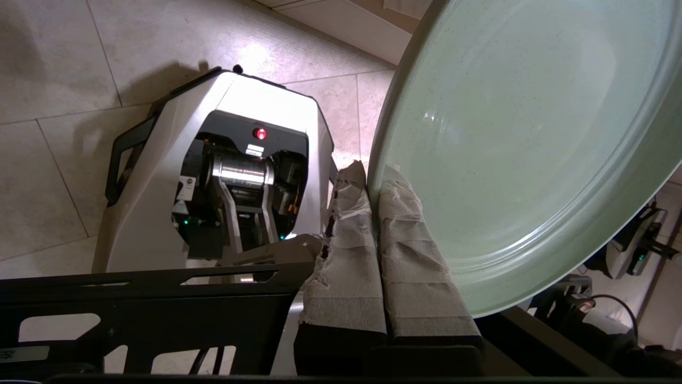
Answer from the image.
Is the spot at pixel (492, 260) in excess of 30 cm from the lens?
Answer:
Nope
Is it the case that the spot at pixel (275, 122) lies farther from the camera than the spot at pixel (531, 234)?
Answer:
Yep
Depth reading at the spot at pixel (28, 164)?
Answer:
About 79.1 cm
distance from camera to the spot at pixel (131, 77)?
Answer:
About 84.7 cm
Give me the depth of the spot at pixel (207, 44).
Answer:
About 90.6 cm
